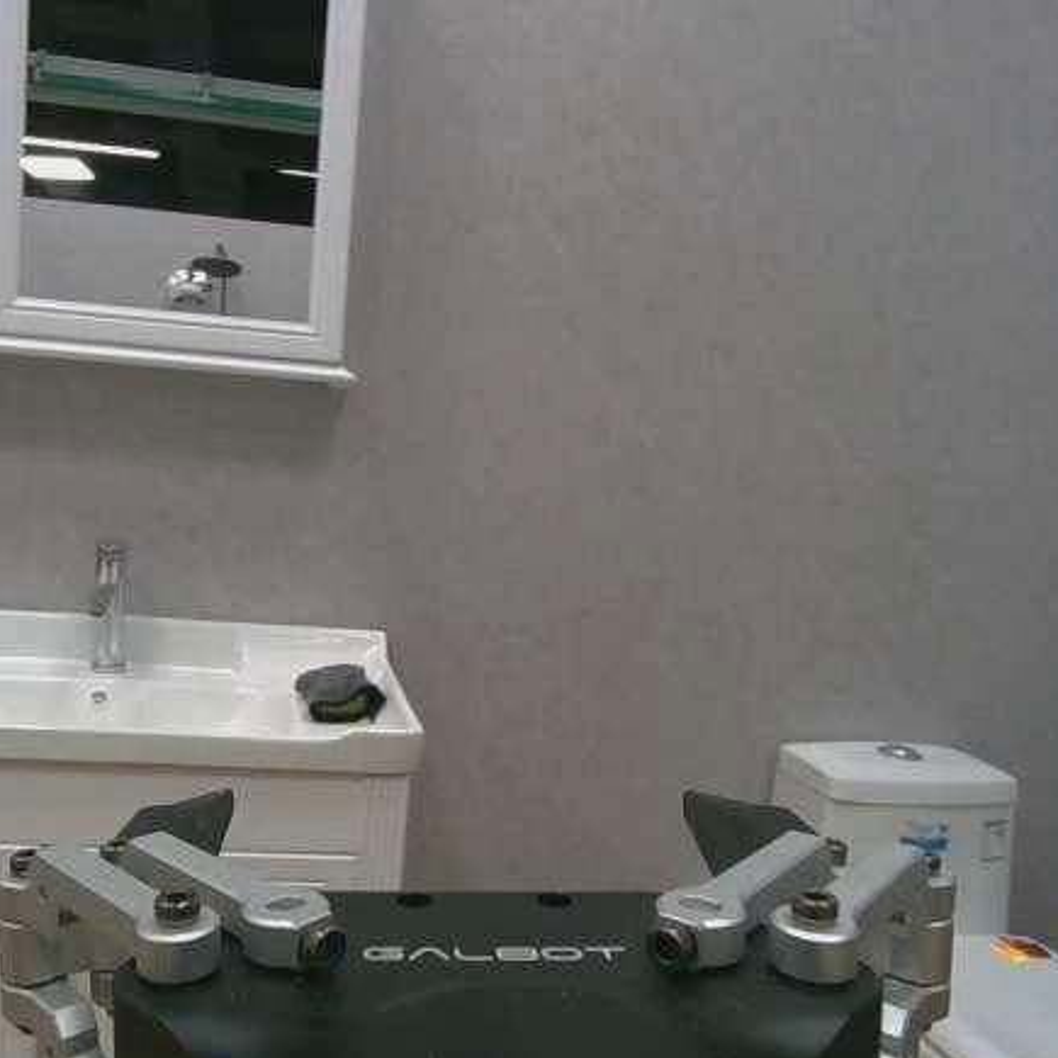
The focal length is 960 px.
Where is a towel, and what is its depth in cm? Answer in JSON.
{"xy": [339, 691], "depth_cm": 120.8}
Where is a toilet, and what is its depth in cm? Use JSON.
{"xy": [1008, 971], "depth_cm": 135.3}
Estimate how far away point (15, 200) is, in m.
1.23
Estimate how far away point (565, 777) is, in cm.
156.2
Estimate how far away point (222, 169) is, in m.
1.29
